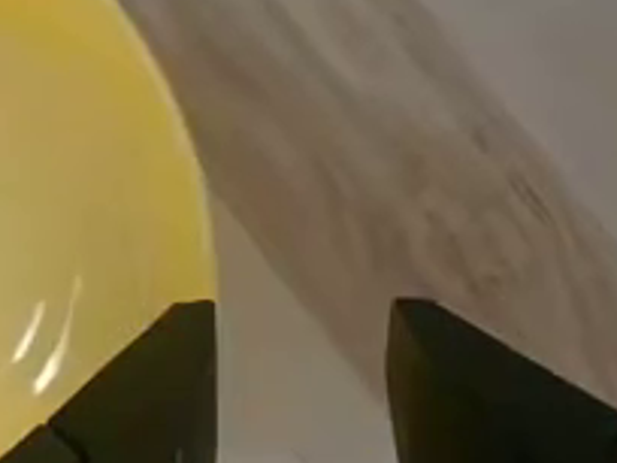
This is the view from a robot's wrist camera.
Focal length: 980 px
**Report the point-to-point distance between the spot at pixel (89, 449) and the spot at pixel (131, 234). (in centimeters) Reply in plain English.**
The direct distance between the spot at pixel (89, 449) and the spot at pixel (131, 234) works out to 9.0 cm.

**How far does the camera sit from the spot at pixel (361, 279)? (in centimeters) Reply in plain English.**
The spot at pixel (361, 279) appears at a camera distance of 16.6 cm.

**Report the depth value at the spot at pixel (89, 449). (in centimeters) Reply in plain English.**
The spot at pixel (89, 449) appears at a camera distance of 7.0 cm.

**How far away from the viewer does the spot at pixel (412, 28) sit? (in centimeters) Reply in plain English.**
The camera sees the spot at pixel (412, 28) at a depth of 16.6 cm.

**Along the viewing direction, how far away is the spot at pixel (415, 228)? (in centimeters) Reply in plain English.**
The distance between the lens and the spot at pixel (415, 228) is 16.5 cm.

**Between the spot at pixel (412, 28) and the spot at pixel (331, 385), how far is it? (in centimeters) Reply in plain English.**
The estimated distance from the spot at pixel (412, 28) to the spot at pixel (331, 385) is 6.1 cm.

